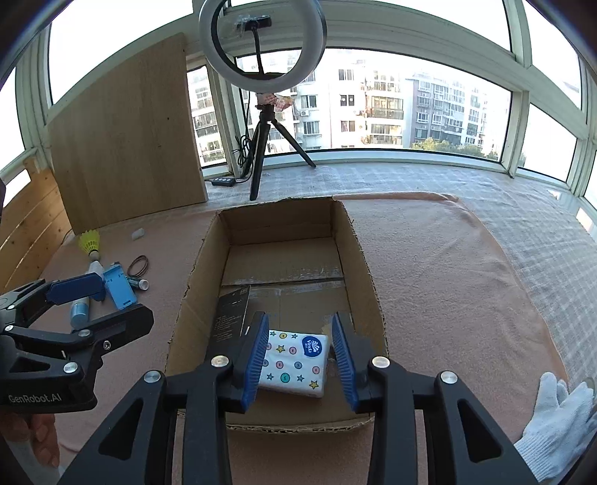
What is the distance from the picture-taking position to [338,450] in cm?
14.3

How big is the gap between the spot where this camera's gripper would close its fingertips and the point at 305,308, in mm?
125

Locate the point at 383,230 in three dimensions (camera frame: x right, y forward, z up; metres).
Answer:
(0.131, 0.341, 0.044)

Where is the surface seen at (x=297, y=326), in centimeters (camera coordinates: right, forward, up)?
(-0.2, 23.7, -7.2)

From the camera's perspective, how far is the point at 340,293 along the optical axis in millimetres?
262

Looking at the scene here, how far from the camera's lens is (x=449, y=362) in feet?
0.603

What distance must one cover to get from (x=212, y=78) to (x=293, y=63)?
0.207 metres

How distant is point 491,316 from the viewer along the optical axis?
20.7 centimetres

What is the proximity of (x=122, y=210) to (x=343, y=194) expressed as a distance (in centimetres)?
55.6

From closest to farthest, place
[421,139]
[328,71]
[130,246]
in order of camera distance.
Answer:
[130,246] < [328,71] < [421,139]

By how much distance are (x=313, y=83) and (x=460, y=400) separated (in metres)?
0.634

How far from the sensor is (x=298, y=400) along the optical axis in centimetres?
17.8

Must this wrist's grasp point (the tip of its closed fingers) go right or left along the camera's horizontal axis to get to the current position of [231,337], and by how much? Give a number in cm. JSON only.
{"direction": "left", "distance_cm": 6.7}

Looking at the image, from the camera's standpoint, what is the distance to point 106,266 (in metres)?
0.350

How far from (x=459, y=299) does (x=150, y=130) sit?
636 mm

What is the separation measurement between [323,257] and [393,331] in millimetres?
132

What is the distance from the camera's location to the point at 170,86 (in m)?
0.320

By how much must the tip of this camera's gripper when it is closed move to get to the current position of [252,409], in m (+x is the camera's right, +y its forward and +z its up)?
(-0.044, 0.045, -0.100)

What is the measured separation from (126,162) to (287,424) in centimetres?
60.1

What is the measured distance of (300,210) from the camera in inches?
12.12

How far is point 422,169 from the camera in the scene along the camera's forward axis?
51.3 centimetres

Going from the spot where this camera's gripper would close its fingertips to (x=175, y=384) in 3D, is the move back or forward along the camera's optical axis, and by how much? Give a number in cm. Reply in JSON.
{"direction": "back", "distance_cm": 6.3}

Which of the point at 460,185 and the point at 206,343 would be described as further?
the point at 460,185

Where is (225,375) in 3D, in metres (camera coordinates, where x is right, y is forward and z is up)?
(-0.027, 0.072, -0.042)

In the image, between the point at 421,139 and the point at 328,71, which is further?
the point at 421,139

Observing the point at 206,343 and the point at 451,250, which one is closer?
the point at 206,343

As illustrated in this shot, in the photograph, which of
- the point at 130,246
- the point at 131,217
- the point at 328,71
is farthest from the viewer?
the point at 131,217
